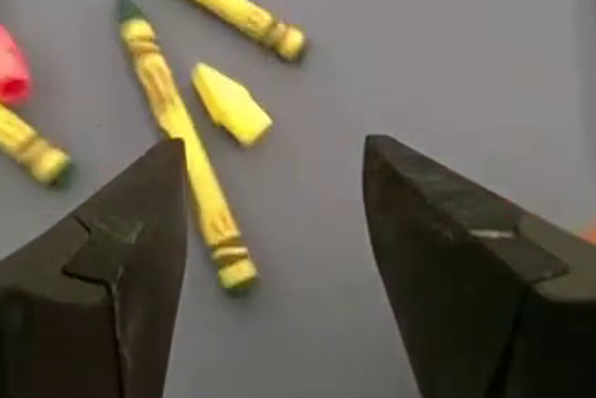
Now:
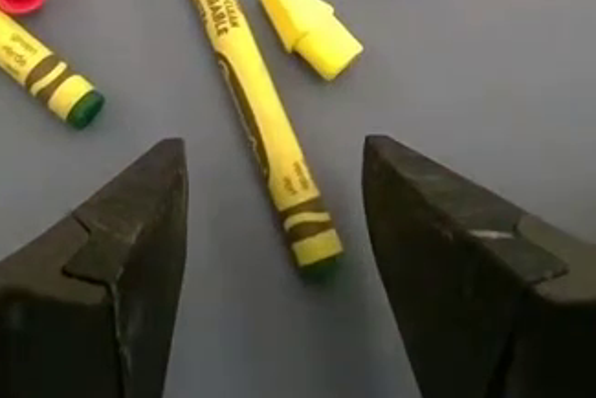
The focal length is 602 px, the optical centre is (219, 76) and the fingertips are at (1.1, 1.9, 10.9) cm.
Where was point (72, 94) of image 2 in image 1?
[49, 162]
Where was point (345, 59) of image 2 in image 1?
[259, 130]
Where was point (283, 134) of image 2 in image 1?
[211, 189]
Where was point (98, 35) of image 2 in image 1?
[70, 117]
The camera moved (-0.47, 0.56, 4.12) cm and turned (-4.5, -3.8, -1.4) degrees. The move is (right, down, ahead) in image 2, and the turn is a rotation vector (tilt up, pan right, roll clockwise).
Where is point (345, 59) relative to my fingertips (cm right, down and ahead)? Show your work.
Match in image 1: (259, 130)
Lens distortion: small
Without the rotation = (259, 130) rotated by (4.5, 3.8, 1.4) degrees = (298, 84)
Disparity in x = 298 - 345 = -47 px
Pixels from centre = 298 - 219 = 79 px
Depth = (focal length × move right - pixels from centre × move ahead) / disparity = (602 × (-0.47) - 79 × 4.12) / (-47) = (-282.94 - 325.48) / (-47) = -608.42 / (-47) = 12.9 cm
Right of the camera = (x - centre x) × depth / focal length = (345 - 219) × 12.9 / 602 = 2.7 cm
Down from the camera = (y - centre y) × depth / focal length = (59 - 76) × 12.9 / 602 = -0.4 cm
From the fingertips = (right, down, depth) - fingertips = (2.7, -0.4, 12.9) - (1.1, 1.9, 10.9) = (1.6, -2.3, 2.0) cm
Would the fingertips close on that exact spot? no
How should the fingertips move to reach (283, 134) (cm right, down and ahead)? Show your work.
Match in image 1: (211, 189)
Lens distortion: small
Without the rotation = (211, 189) rotated by (4.5, 3.8, 1.4) degrees = (249, 141)
Disparity in x = 249 - 283 = -34 px
Pixels from centre = 249 - 219 = 30 px
Depth = (focal length × move right - pixels from centre × move ahead) / disparity = (602 × (-0.47) - 30 × 4.12) / (-34) = (-282.94 - 123.6) / (-34) = -406.54 / (-34) = 12.0 cm
Right of the camera = (x - centre x) × depth / focal length = (283 - 219) × 12.0 / 602 = 1.3 cm
Down from the camera = (y - centre y) × depth / focal length = (134 - 76) × 12.0 / 602 = 1.2 cm
From the fingertips = (right, down, depth) - fingertips = (1.3, 1.2, 12.0) - (1.1, 1.9, 10.9) = (0.2, -0.7, 1.1) cm
Would the fingertips close on that exact spot? maybe
